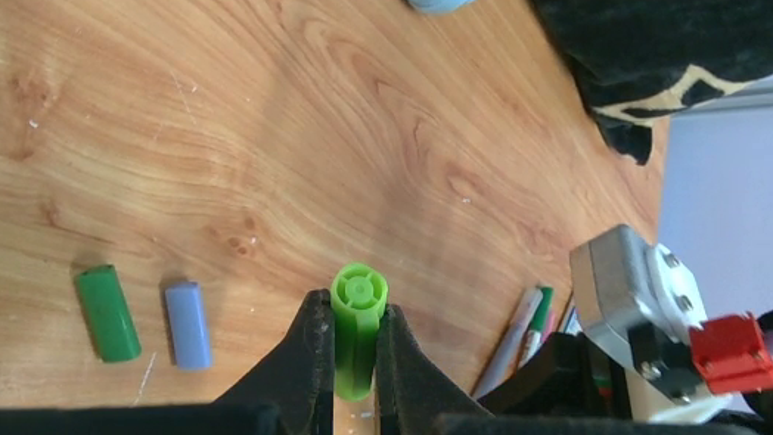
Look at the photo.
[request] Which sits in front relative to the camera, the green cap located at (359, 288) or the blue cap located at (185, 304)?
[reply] the green cap
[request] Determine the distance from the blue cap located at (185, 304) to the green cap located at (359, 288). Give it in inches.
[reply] 4 inches
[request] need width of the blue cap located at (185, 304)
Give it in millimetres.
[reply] 12 millimetres
